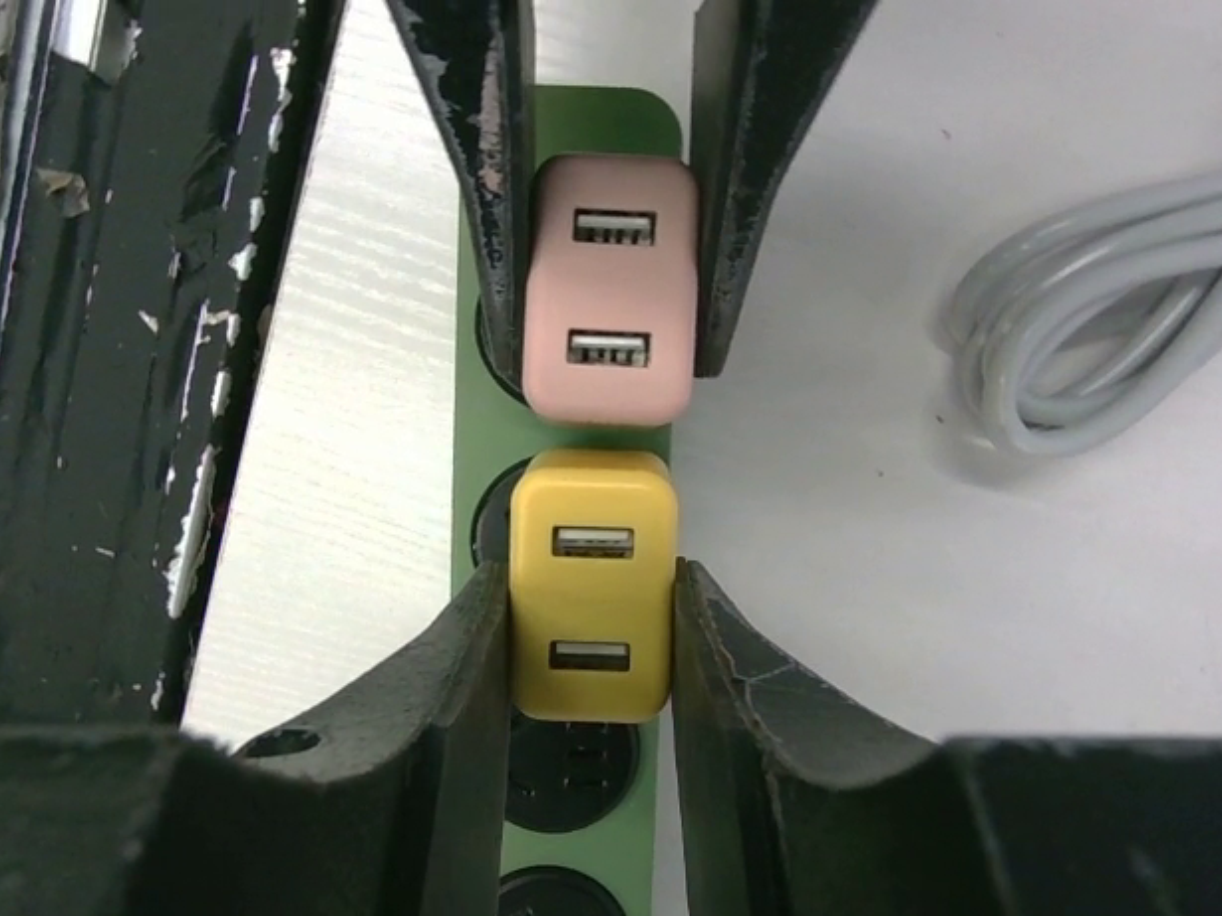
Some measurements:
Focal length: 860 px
If this were one lens of a stereo pair, which would show the larger disparity between left and right images: the pink USB plug located at (x=612, y=269) or the black round socket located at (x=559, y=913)? the pink USB plug
For a time-of-flight sensor at the lens, would the black round socket or the pink USB plug located at (x=612, y=269) return its echo later? Answer the black round socket or the pink USB plug located at (x=612, y=269). the black round socket
